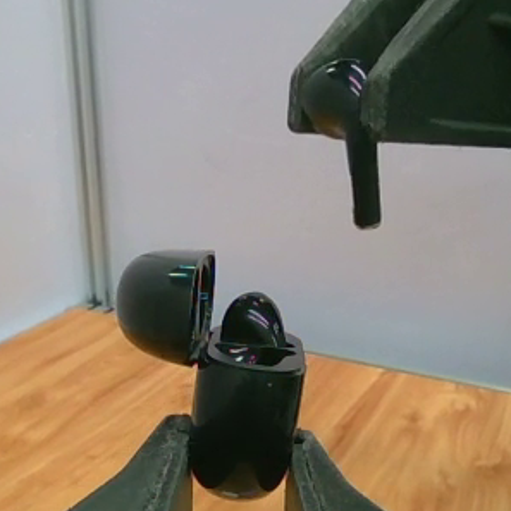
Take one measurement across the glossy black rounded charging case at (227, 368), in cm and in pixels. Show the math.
True size ≈ 4.6 cm
Edges: (169, 251), (282, 479)
Size in pixels = √((282 − 169)² + (479 − 251)²) = 254 px
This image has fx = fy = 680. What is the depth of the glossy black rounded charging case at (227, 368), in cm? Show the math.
Distance from the camera = focal length × true size ÷ size in pixels = 680 × 4.6 ÷ 254 = 12.3 cm
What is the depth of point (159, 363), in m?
0.780
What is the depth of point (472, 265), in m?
0.784
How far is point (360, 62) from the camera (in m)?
0.133
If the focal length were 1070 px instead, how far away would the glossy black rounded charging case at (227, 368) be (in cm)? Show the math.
Distance from the camera = focal length × true size ÷ size in pixels = 1070 × 4.6 ÷ 254 = 19.4 cm
